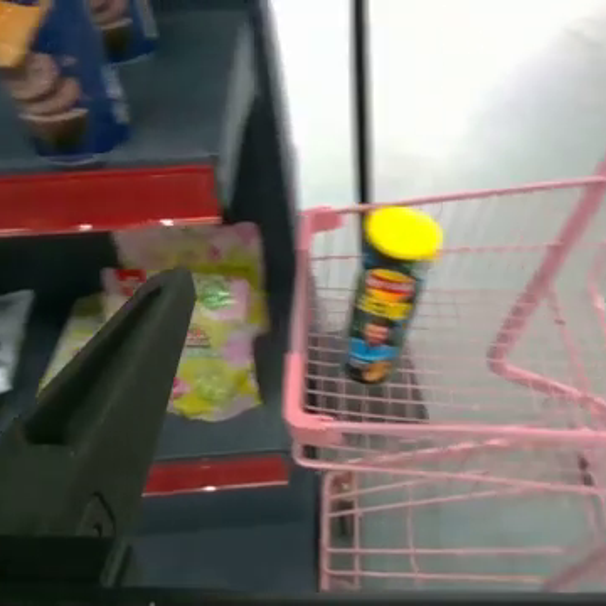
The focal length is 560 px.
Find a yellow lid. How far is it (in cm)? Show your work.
Pixel: (404, 234)
Edge pixels: (366, 233), (441, 233)
Apparent size = 441 − 366 = 75 px
Physical size ≈ 7.0 cm
Distance from the camera = focal length × physical size / apparent size = 560 × 7.0 / 75 = 52.3 cm
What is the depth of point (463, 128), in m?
2.171
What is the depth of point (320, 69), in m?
2.359
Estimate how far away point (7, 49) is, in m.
0.314
